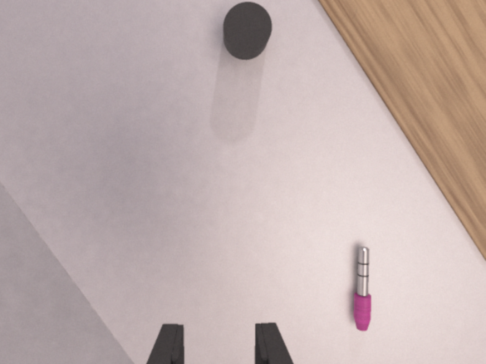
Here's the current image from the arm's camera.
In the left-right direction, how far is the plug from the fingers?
Right by 8.7 cm
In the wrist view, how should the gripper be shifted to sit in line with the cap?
Right by 1.5 cm, up by 12.7 cm
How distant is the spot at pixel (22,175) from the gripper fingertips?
17.3 cm
